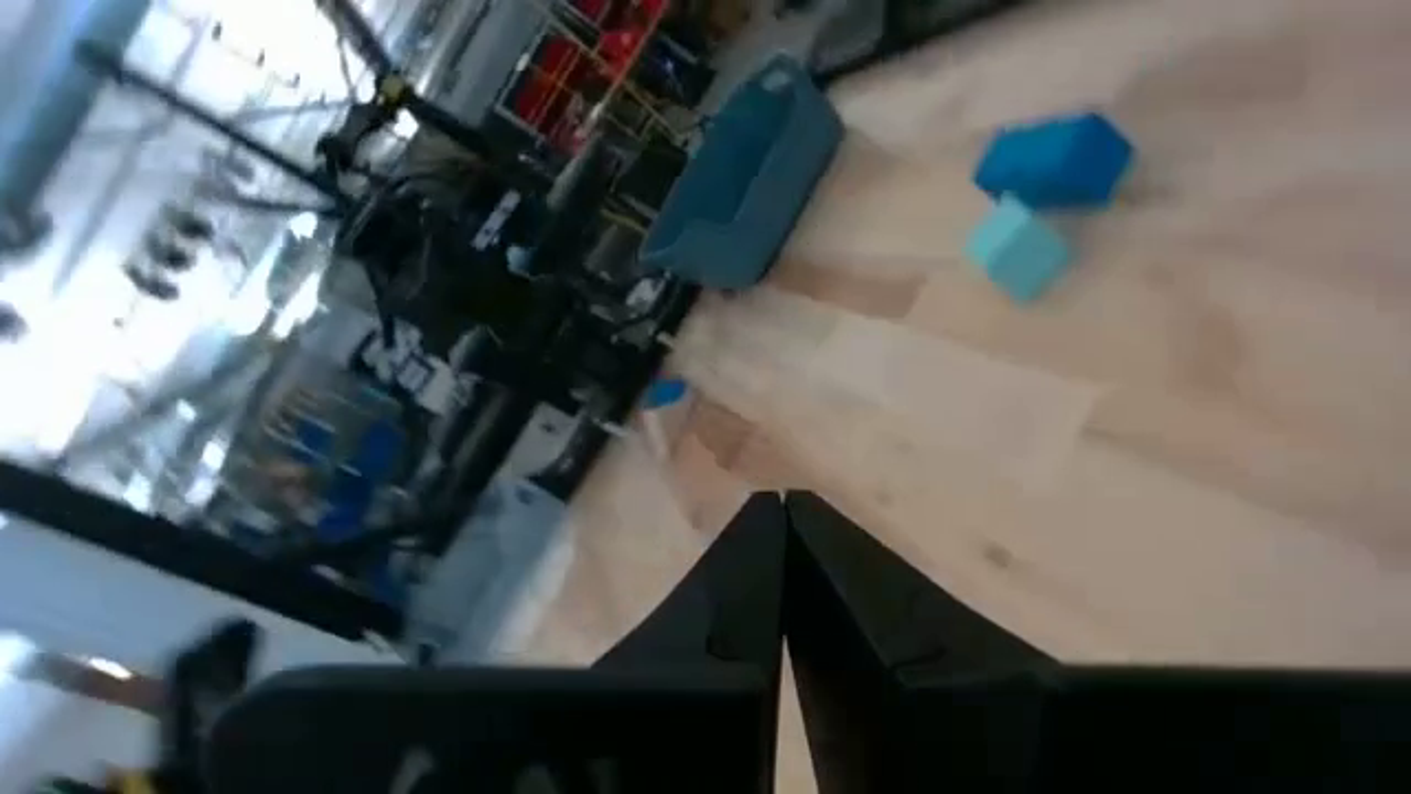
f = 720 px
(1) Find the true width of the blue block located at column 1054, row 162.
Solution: Around 3.7 centimeters across.
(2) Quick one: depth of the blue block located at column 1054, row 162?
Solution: Estimated at 30.0 centimeters.
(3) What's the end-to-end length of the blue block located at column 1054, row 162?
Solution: close to 6.7 centimeters
